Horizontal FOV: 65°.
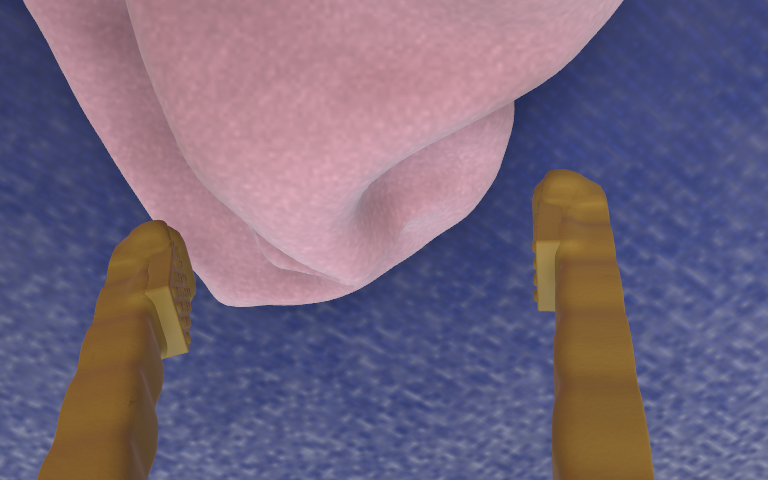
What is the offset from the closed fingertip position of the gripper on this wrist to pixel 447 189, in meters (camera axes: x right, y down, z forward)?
(0.027, -0.015, 0.020)

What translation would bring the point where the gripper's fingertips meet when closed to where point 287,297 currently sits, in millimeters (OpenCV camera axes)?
(-27, 22, 37)

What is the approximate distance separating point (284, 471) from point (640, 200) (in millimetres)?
207

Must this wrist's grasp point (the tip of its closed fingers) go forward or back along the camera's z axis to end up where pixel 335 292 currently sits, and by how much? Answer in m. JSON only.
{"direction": "forward", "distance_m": 0.037}

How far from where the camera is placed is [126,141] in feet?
0.617

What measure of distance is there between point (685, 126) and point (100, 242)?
0.707ft

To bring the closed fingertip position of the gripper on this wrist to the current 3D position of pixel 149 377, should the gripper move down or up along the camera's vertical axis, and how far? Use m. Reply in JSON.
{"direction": "down", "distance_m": 0.029}

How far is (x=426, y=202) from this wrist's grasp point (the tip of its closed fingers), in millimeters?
29

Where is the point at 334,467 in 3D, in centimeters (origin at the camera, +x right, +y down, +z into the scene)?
(-2.4, 11.2, 29.8)

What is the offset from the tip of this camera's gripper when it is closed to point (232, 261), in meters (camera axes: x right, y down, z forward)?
(-0.045, 0.009, 0.033)

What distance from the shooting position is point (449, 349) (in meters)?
0.260

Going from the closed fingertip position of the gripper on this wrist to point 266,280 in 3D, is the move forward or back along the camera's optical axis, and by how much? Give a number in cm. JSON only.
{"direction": "forward", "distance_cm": 3.6}

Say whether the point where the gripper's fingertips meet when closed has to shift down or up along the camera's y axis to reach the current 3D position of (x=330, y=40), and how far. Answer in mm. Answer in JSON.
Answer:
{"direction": "up", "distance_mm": 45}

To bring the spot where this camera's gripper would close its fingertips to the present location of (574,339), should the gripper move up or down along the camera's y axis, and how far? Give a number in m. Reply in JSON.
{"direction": "down", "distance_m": 0.018}

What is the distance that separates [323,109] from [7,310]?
0.179 m

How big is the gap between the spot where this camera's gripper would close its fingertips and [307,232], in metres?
0.019

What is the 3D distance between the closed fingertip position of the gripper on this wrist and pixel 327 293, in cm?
4.4

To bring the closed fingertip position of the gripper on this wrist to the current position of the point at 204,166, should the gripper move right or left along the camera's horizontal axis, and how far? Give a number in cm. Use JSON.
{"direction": "left", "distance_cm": 3.8}

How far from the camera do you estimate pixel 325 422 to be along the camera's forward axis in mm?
281

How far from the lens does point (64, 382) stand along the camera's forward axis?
0.263 metres
